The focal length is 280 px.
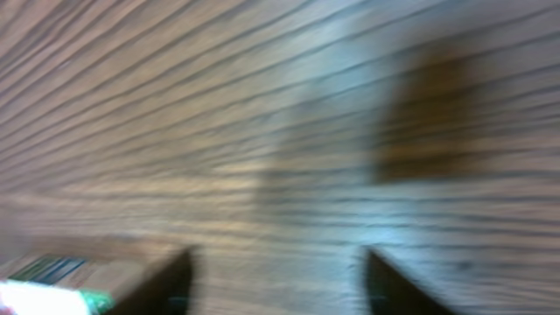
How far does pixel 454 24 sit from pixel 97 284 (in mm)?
230

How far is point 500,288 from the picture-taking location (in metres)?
0.111

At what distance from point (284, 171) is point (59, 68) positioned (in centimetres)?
13.8

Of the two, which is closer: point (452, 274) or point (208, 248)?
point (452, 274)

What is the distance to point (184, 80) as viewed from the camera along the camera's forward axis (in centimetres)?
12.9

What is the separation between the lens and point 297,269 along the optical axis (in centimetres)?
14.5

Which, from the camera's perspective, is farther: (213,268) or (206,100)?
(213,268)

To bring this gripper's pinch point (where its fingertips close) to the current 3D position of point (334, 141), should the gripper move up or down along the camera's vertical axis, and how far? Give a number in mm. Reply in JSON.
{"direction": "up", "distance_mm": 41}

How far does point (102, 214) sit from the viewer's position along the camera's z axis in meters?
0.188

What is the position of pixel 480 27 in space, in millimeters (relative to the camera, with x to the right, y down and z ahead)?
(62, -39, 85)

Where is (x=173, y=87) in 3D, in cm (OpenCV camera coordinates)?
(-4.9, -3.2, 13.3)

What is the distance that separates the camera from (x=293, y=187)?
0.128m

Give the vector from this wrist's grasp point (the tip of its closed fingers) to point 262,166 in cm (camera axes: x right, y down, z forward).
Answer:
(-0.6, -3.0, 3.6)

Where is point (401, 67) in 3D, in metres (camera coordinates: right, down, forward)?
(0.042, -0.030, 0.097)

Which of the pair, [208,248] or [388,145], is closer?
[388,145]

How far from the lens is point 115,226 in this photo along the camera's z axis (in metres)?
0.187

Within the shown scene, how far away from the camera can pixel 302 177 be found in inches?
4.92

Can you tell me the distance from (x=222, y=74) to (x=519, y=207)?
4.84 inches

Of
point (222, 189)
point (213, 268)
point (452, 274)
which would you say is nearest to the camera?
point (452, 274)

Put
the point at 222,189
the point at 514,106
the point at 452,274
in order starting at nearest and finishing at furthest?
the point at 514,106 < the point at 452,274 < the point at 222,189

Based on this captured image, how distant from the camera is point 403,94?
100mm

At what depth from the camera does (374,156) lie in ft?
0.363

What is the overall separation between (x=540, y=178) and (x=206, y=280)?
0.168 metres

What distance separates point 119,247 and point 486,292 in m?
0.209

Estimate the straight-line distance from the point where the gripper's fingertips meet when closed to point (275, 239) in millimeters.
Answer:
49

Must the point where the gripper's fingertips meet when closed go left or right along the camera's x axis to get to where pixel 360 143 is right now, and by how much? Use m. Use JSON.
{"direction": "right", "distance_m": 0.032}

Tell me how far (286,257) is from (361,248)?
3.9 centimetres
